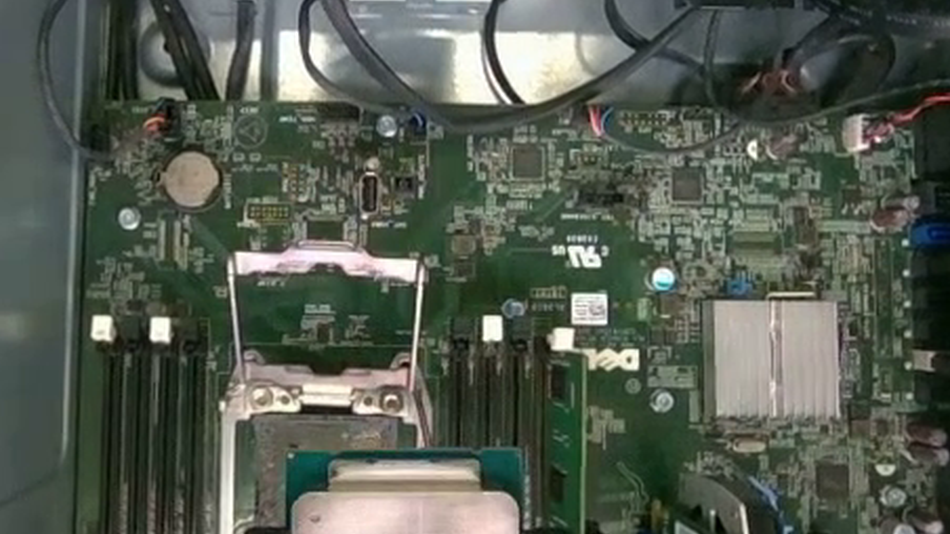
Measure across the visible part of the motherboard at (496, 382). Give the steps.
Actual span ≈ 30.1 cm
Edges: (81, 363), (914, 402)
Apparent span = √((914 - 81)² + (402 - 363)²) = 834 px
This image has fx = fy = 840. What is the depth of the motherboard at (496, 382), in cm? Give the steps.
Distance = focal length · actual span / apparent span = 840 · 30.1 / 834 = 30.3 cm
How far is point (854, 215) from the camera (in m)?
0.302
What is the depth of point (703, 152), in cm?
30.5
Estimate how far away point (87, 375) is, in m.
0.302
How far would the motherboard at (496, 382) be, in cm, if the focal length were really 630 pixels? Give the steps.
Distance = focal length · actual span / apparent span = 630 · 30.1 / 834 = 22.7 cm
